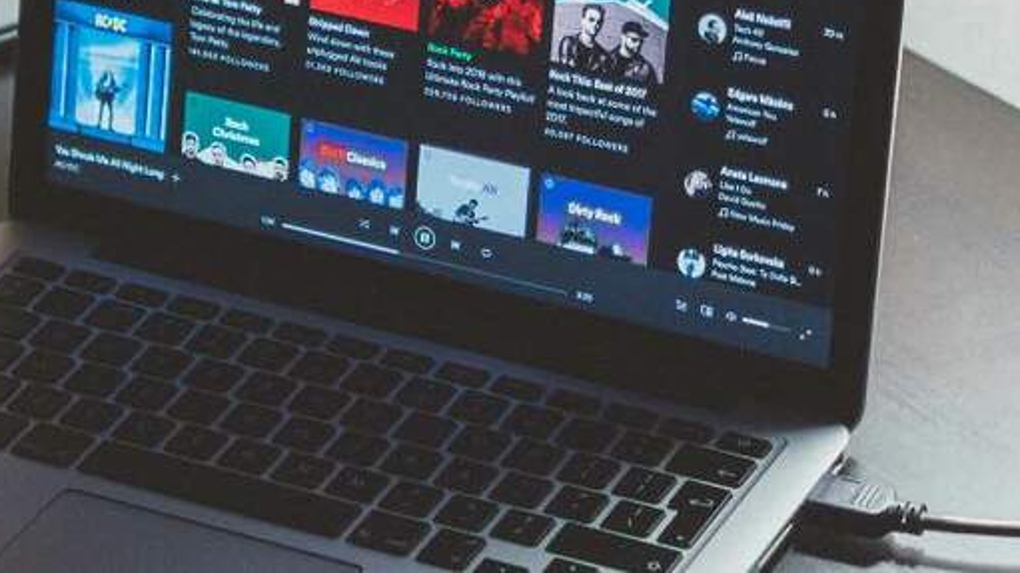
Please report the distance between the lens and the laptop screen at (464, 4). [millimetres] 1232 millimetres
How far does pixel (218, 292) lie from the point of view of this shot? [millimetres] 1265 millimetres
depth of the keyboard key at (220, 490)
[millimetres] 1176 millimetres
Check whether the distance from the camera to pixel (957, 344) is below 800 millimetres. No
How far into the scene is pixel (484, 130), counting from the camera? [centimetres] 123.7 centimetres
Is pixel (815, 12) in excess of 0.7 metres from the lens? Yes
